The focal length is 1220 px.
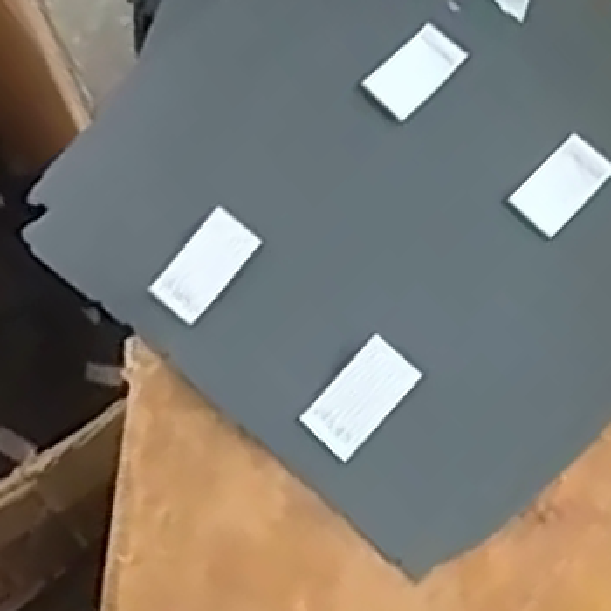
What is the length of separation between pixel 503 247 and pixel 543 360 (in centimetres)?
4.2

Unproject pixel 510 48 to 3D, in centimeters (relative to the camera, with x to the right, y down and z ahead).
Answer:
(7.5, -9.4, 44.1)

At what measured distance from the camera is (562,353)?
0.398 meters

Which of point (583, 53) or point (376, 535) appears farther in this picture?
point (583, 53)

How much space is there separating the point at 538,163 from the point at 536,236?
0.088 feet

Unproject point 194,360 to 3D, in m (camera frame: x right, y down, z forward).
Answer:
(-0.036, 0.018, 0.401)

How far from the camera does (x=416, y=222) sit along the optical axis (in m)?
0.411

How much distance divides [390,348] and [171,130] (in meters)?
0.111

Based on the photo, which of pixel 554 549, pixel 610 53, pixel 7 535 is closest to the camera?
pixel 554 549

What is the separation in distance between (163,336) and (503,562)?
0.431ft

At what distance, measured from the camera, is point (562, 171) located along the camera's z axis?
0.418 meters

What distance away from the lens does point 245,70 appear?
43.0 cm

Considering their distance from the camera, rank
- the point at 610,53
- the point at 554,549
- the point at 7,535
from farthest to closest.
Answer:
the point at 7,535
the point at 610,53
the point at 554,549

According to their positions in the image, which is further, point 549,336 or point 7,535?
point 7,535

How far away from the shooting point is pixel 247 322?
40.0 centimetres

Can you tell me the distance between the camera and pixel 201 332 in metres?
0.402

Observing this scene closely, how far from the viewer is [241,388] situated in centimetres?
39.7

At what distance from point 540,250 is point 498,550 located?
0.338 feet

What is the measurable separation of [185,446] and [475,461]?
0.305ft

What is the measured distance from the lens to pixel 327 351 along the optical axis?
1.291ft

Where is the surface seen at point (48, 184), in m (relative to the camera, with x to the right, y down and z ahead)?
(-0.091, -0.043, 0.441)

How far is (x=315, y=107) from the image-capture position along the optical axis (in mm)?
426
